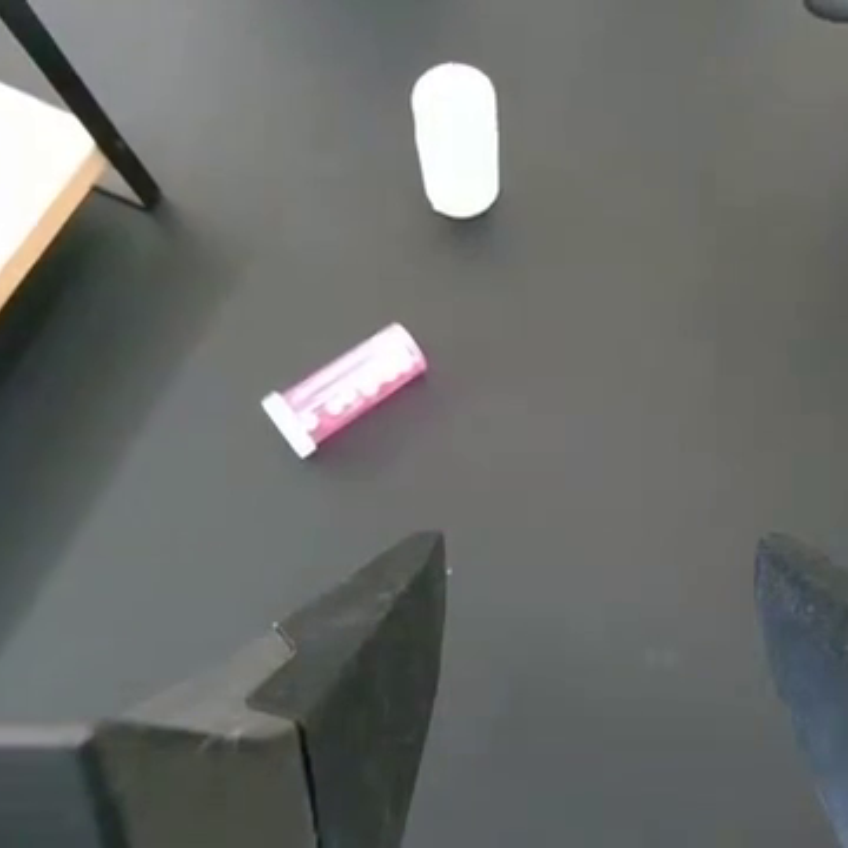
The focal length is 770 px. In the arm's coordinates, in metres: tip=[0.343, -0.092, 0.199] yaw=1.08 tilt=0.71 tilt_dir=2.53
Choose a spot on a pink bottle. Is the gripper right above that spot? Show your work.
Pink bottle: pixel (309, 411)
Where the gripper would land: (514, 659)
Offset right in the picture ≈ -0.082 m
Offset up in the picture ≈ 0.091 m
Picture right, in the arm's axes = (cos(yaw), sin(yaw)) = (cos(1.08), sin(1.08)) = (0.471, 0.882)
Picture up, in the arm's axes = (-sin(yaw), cos(yaw)) = (-0.882, 0.471)
Move = offset right × picture right + offset up × picture up = -0.082 × (0.471, 0.882) + 0.091 × (-0.882, 0.471) = (-0.119, -0.029) m
Goal = tip + move = (0.343, -0.092) + (-0.119, -0.029) = (0.224, -0.121) m
Length of the move = √((-0.119)² + (-0.029)²) = 0.122 m
Lined up (within 0.02 m)? 0.122 ≥ 0.02, so no
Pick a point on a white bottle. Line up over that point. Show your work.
White bottle: pixel (451, 93)
Where the gripper would land: (514, 659)
Offset right in the picture ≈ -0.030 m
Offset up in the picture ≈ 0.201 m
Picture right, in the arm's axes = (cos(yaw), sin(yaw)) = (cos(1.08), sin(1.08)) = (0.471, 0.882)
Picture up, in the arm's axes = (-sin(yaw), cos(yaw)) = (-0.882, 0.471)
Move = offset right × picture right + offset up × picture up = -0.030 × (0.471, 0.882) + 0.201 × (-0.882, 0.471) = (-0.191, 0.068) m
Goal = tip + move = (0.343, -0.092) + (-0.191, 0.068) = (0.152, -0.024) m
Length of the move = √((-0.191)² + 0.068²) = 0.203 m
Lined up before the move (within 0.02 m)? 0.203 ≥ 0.02, so no
